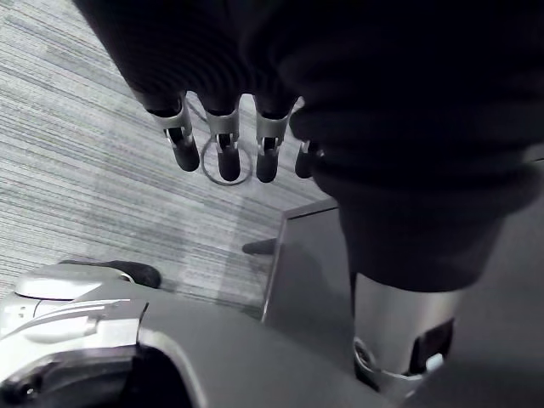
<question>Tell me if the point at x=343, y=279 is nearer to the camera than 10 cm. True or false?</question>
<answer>False</answer>
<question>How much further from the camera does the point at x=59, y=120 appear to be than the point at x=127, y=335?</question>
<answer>39.5 cm</answer>
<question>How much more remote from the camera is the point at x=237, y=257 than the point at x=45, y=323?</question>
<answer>54.0 cm</answer>
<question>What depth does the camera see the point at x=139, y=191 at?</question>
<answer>56.2 cm</answer>
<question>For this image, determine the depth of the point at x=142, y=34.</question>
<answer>6.7 cm</answer>
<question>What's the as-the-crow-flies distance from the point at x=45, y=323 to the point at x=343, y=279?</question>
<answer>24.5 cm</answer>
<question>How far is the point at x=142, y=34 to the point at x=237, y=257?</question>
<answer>61.3 cm</answer>
